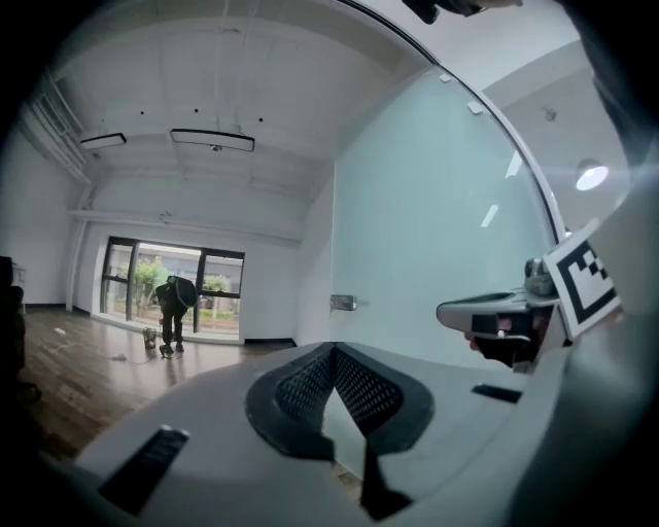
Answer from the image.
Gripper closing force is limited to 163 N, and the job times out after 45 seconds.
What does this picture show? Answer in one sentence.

It shows a gripper's-eye view of a frosted glass panel with metal fittings, beside a bare room where a person is near a window.

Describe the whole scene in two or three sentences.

A wide, round-edged view looks past a gripper into a mostly empty room with white walls, a wooden floor and ceiling lights. A person in dark clothes stands bent over near a large window with greenery outside. On the right is a large frosted glass panel, with a metal handle or fitting and a black-and-white square marker in front of it.

I'm trying to tell which is farther from the camera, the point @ (434, 226) or the spot at pixel (195, 280).

The spot at pixel (195, 280).

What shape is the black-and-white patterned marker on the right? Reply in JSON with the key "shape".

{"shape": "square"}

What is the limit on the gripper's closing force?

The gripper's closing force is limited to 163 N.

